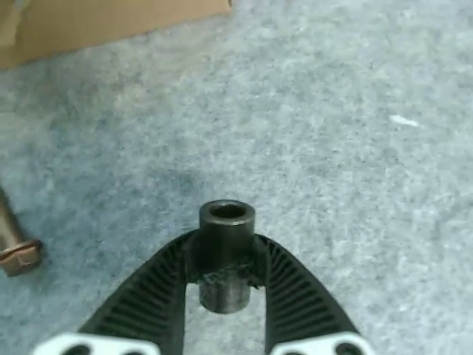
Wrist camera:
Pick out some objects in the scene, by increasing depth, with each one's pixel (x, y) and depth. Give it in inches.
- brown cardboard box: [30, 29], 5.5 in
- metal bolt: [18, 256], 5.8 in

